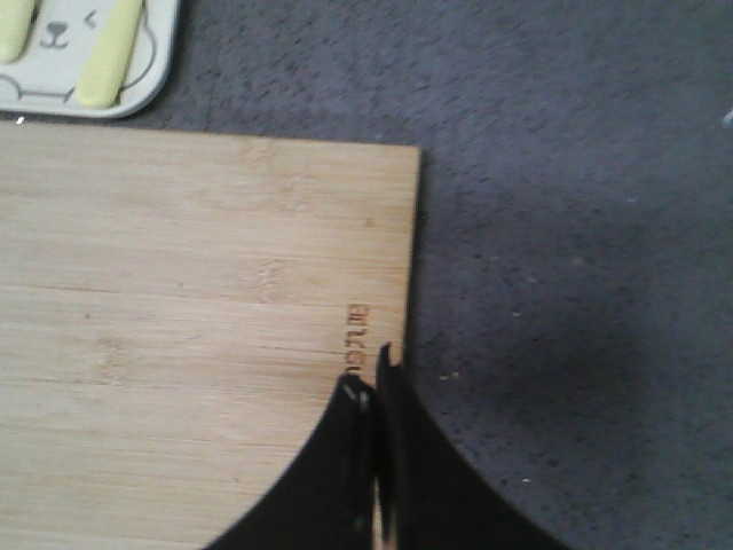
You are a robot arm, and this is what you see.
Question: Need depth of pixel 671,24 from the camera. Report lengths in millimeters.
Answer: The depth is 326 millimeters.

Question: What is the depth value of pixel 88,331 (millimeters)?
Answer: I'd estimate 281 millimeters.

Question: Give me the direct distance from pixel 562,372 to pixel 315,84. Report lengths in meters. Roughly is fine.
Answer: Roughly 0.21 meters in a straight line.

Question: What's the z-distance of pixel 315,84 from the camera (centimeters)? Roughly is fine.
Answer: The camera is 32 centimeters from pixel 315,84.

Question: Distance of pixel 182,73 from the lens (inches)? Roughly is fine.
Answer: Approximately 13 inches.

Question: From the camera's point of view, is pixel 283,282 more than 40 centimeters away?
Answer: No.

